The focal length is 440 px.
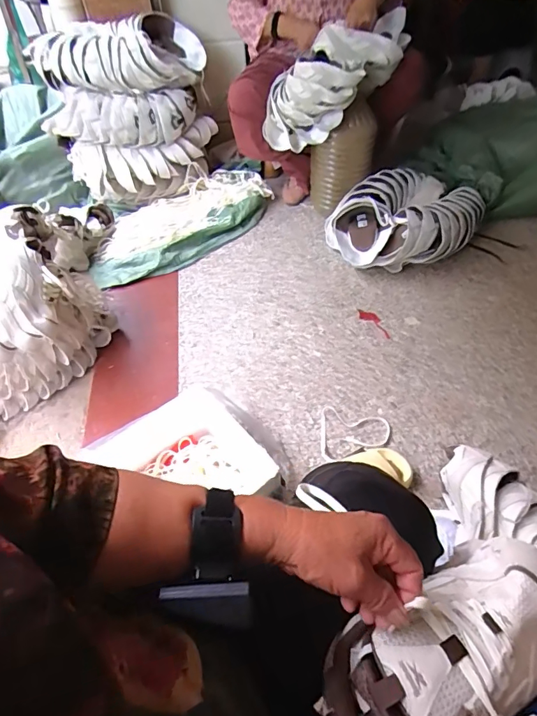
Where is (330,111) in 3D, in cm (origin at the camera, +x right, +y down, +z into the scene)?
(16.8, -66.5, 119.9)

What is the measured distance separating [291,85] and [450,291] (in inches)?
27.70

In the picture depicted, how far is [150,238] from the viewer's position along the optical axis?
4.977 feet

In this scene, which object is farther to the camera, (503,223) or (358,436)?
(503,223)

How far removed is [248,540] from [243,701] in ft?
0.352

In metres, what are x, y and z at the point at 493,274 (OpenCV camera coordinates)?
(0.657, -0.242, 1.295)

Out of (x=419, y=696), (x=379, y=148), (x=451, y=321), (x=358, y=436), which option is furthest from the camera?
(x=379, y=148)

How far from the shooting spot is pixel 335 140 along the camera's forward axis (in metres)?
1.288

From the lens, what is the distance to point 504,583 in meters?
0.378

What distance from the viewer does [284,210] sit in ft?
5.087

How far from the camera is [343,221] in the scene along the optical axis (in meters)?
1.358

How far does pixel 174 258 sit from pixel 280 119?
1.700 feet

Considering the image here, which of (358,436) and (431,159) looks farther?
(431,159)

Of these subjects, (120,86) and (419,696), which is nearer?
(419,696)

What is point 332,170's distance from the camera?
4.494 ft

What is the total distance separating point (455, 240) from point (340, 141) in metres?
0.435

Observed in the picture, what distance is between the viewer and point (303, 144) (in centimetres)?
132.6

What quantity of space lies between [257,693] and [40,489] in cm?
22.2

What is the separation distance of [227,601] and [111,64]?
1.506 meters

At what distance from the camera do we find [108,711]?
0.667 ft

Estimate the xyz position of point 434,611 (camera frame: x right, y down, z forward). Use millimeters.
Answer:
(135, 206, 361)

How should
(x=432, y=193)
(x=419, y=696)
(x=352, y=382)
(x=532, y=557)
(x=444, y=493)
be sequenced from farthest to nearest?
(x=432, y=193), (x=352, y=382), (x=444, y=493), (x=532, y=557), (x=419, y=696)

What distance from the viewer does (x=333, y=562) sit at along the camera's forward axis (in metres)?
0.318
